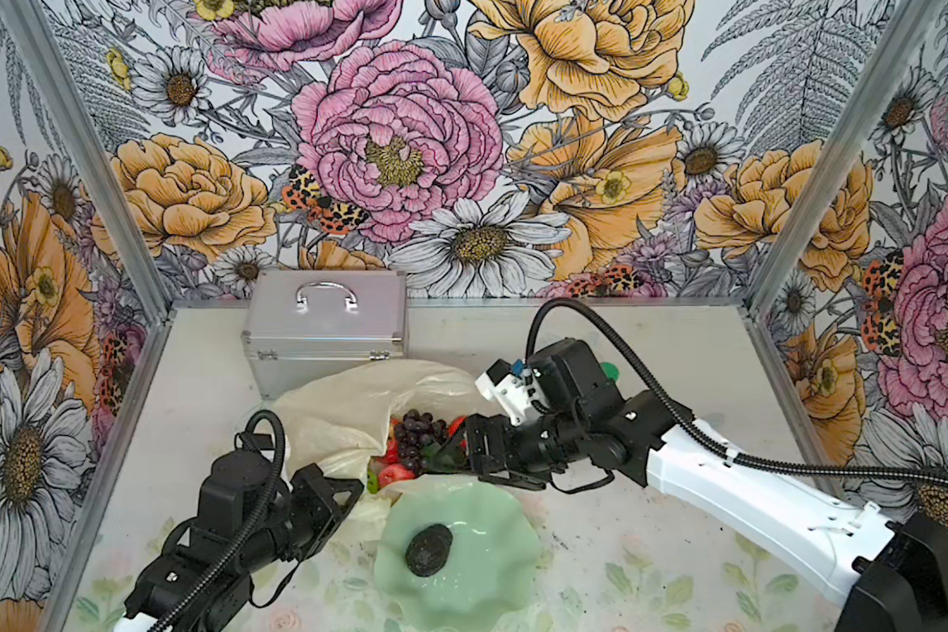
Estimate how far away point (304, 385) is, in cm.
93.2
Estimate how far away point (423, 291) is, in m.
1.28
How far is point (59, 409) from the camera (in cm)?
95.4
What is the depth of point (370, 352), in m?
1.00
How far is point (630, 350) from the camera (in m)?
0.58
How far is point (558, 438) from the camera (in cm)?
67.1
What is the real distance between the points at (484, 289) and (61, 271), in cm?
74.3
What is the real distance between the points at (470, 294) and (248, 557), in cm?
79.1
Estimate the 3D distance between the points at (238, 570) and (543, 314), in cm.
41.1
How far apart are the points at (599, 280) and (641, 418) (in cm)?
72.0
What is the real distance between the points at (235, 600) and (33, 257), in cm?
62.5
